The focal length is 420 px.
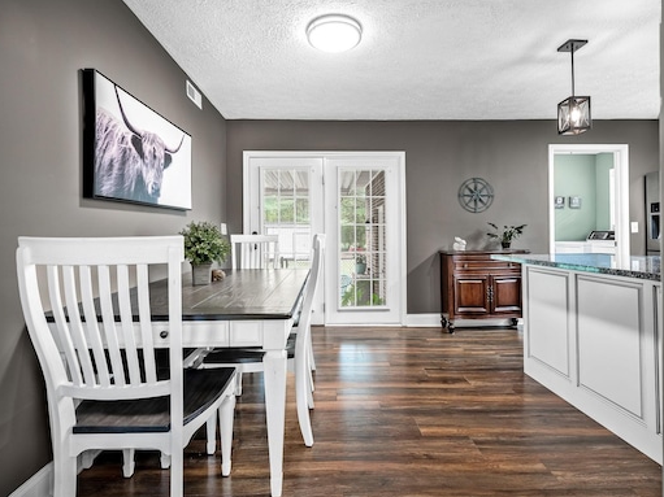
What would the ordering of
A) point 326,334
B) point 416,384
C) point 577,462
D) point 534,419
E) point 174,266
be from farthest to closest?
point 326,334 > point 416,384 > point 534,419 > point 577,462 > point 174,266

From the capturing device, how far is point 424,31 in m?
2.72

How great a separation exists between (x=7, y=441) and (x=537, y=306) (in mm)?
2931

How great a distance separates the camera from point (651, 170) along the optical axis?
15.8 ft

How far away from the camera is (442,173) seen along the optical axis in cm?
483

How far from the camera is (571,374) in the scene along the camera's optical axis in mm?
2498

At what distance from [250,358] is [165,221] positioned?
147 cm

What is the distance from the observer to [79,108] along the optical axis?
196 cm

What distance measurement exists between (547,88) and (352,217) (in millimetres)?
2319

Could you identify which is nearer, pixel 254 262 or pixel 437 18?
pixel 437 18

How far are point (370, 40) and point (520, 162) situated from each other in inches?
111

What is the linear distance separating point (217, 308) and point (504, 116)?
4.22 m

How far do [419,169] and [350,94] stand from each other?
134cm

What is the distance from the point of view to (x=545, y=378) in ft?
9.25

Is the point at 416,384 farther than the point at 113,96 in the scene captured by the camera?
Yes

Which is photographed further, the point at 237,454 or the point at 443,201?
the point at 443,201

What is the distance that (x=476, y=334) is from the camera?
434cm

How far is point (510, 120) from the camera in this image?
4815mm

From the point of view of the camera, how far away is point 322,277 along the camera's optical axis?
477cm

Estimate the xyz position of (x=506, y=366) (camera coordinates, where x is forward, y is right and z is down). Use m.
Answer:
(3.28, 1.37, 0.93)

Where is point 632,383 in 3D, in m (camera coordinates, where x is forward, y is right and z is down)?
(2.01, 1.45, 0.65)

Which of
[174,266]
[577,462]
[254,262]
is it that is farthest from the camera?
[254,262]

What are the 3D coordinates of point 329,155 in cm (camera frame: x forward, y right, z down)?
(477, -3, -107)
